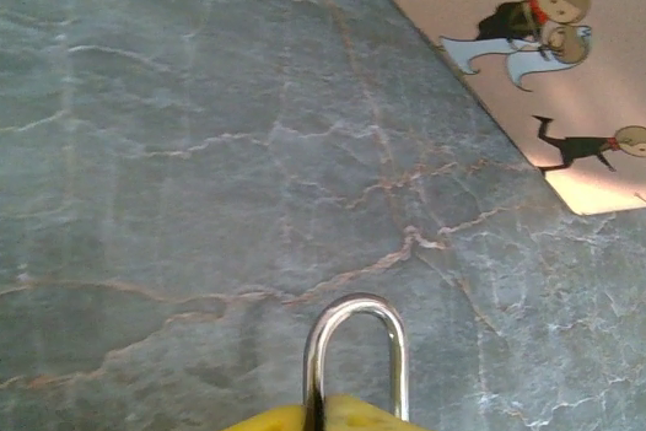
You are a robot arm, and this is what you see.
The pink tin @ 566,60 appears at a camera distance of 119 mm.
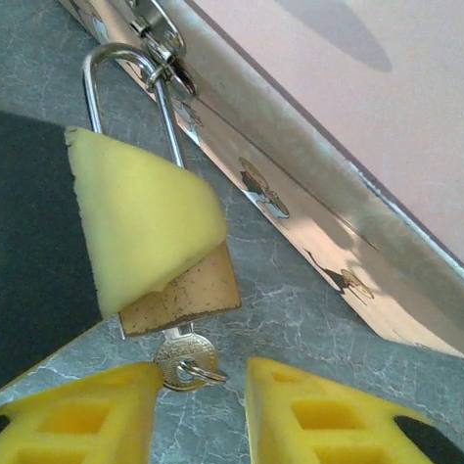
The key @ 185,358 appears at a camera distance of 94 mm.
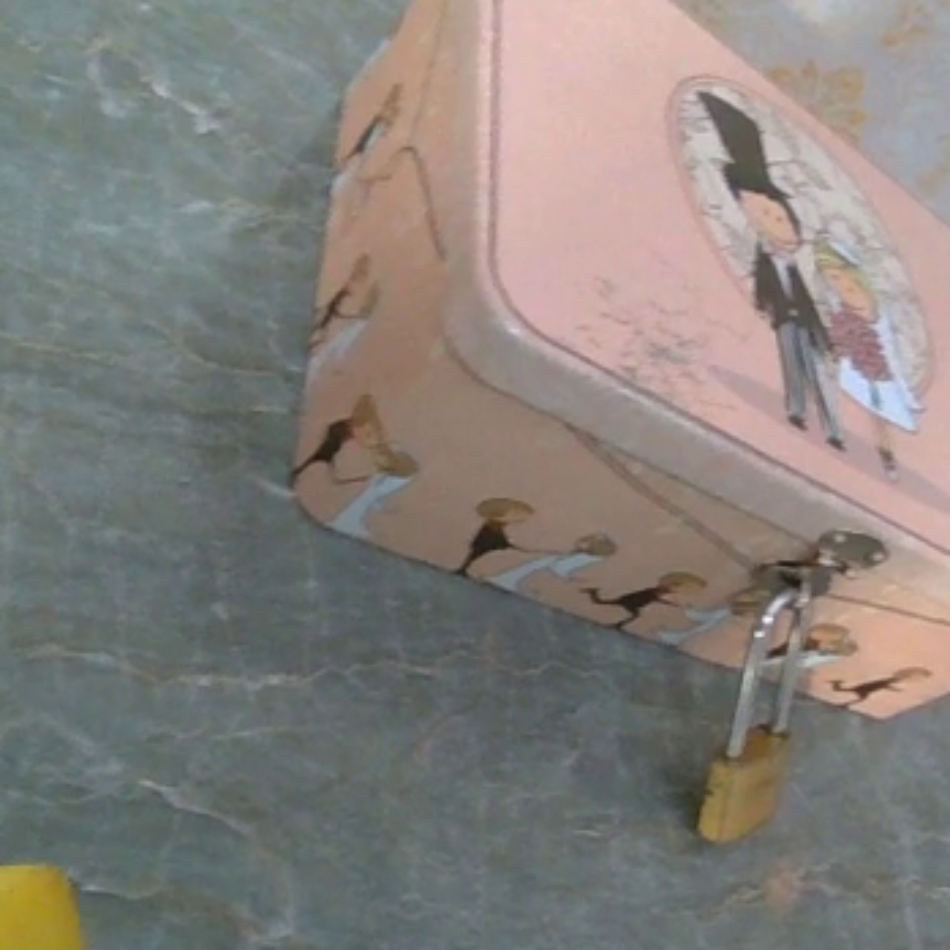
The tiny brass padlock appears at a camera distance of 292 mm.
